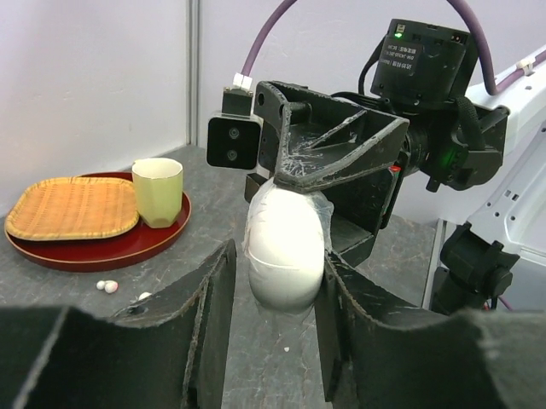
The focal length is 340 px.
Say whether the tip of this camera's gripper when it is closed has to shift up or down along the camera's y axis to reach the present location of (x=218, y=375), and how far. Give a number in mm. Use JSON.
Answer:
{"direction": "down", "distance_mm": 33}

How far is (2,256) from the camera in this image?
50.8 cm

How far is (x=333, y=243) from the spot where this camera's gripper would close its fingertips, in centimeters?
4.1

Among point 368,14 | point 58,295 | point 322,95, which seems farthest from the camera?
point 368,14

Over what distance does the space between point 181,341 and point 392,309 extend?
0.047 m

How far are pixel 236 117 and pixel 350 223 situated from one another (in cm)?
11.6

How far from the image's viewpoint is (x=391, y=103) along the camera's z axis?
0.794 ft

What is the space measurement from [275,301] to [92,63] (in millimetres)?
761

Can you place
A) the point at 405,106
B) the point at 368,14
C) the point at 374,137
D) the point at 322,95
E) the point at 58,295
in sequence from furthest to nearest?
the point at 368,14, the point at 58,295, the point at 405,106, the point at 322,95, the point at 374,137

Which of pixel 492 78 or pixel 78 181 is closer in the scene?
pixel 492 78

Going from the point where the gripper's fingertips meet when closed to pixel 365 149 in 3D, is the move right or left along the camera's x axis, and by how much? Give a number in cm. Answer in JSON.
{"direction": "right", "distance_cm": 4.0}

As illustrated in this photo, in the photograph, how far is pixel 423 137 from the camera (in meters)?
0.265

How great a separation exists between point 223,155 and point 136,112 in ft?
2.202

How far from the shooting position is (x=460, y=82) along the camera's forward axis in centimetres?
24.2

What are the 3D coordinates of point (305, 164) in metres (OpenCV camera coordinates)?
(0.011, -0.017, 0.134)

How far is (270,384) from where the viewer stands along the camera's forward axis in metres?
0.393

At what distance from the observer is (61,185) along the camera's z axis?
65.2 cm

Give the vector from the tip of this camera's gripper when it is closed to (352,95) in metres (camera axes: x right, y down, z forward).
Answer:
(0.058, -0.102, 0.104)

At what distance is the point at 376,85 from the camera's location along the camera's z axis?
25.0cm

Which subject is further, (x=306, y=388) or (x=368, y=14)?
(x=368, y=14)

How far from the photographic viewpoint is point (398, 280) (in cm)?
58.4

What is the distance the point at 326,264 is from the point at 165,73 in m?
0.881

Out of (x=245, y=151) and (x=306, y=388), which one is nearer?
(x=245, y=151)

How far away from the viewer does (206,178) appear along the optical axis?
816mm

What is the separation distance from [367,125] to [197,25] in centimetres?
85.7

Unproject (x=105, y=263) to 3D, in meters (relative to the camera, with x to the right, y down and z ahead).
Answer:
(-0.259, 0.086, 0.498)

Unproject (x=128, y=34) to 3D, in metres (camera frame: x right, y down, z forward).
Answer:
(-0.329, -0.379, 0.729)
